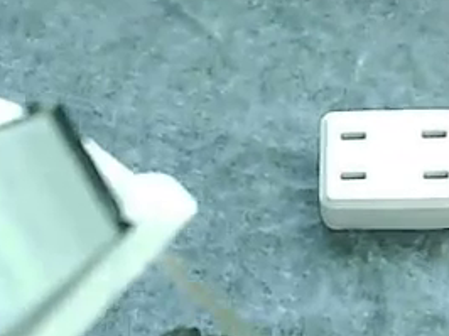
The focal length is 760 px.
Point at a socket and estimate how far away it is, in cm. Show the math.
Location: (410, 171)
Edge pixels: (422, 110), (424, 229)
Size in pixels = sqrt((424 - 422)^2 + (229 - 110)^2) = 119 px
True size: about 3.3 cm
Distance from the camera = focal length * true size / size in pixels = 760 * 3.3 / 119 = 21.1 cm
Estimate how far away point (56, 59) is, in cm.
26.4
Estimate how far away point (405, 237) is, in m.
0.22
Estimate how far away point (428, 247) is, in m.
0.21
